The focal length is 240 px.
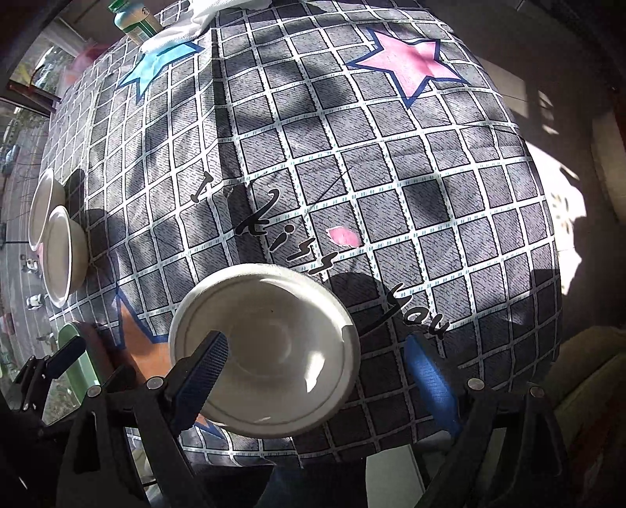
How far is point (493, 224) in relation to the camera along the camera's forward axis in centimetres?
18.4

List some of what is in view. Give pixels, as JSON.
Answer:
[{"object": "white bowl", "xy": [270, 352]}, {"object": "sofa", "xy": [586, 371]}, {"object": "green bottle", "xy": [135, 19]}]

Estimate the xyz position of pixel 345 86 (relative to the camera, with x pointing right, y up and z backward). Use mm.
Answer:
(31, 174, -190)

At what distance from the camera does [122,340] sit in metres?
0.214

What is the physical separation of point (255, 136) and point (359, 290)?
168mm

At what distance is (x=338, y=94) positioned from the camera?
0.192 meters

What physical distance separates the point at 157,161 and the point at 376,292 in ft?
0.871

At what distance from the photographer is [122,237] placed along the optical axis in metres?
0.212

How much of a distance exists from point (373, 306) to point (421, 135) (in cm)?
16.6

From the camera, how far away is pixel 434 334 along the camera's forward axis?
19.1 cm

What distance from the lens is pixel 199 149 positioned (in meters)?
0.202

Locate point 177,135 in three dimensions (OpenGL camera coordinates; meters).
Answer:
(-0.149, 0.137, -0.205)

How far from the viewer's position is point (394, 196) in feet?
0.634

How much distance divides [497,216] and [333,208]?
163mm

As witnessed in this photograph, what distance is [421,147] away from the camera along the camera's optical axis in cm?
18.9
